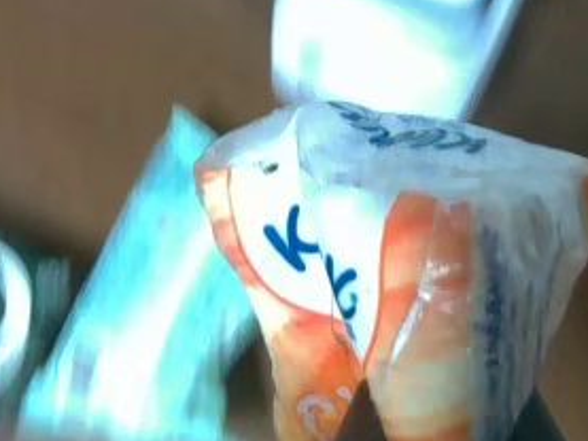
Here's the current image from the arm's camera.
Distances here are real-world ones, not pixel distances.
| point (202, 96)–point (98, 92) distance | 45mm. |
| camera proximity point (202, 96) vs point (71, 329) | Point (71, 329). |
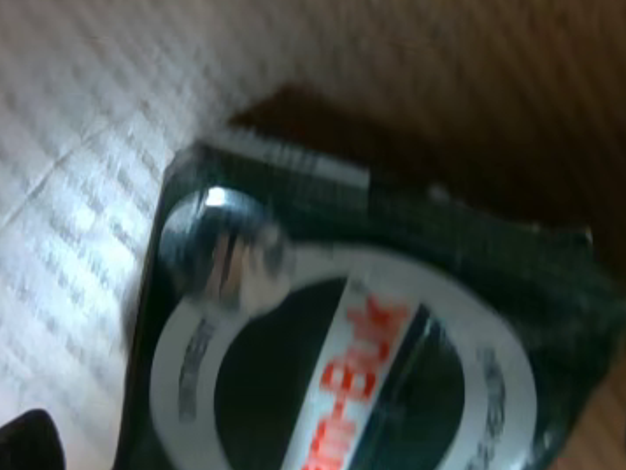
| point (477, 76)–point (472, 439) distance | 54mm. |
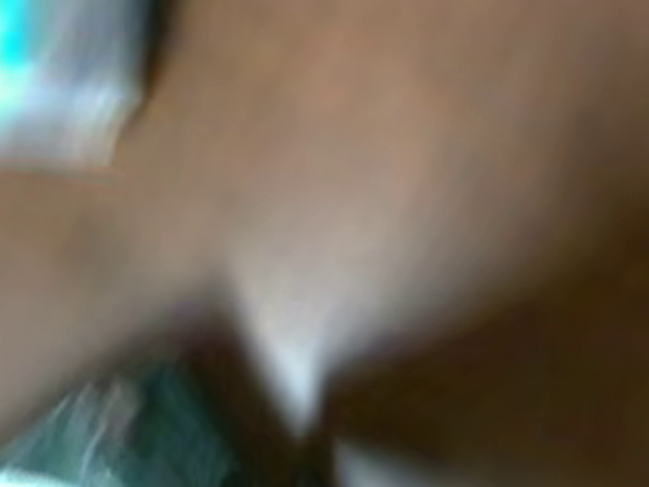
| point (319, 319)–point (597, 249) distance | 40mm. |
